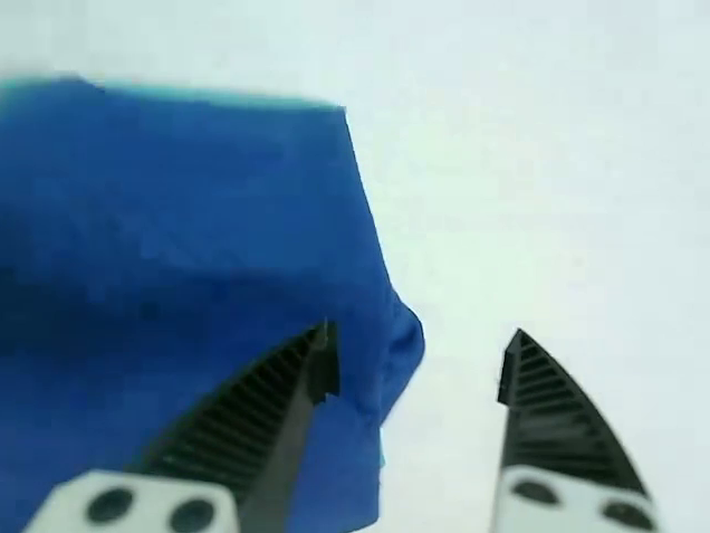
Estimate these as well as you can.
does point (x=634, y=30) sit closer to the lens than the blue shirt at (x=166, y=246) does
No
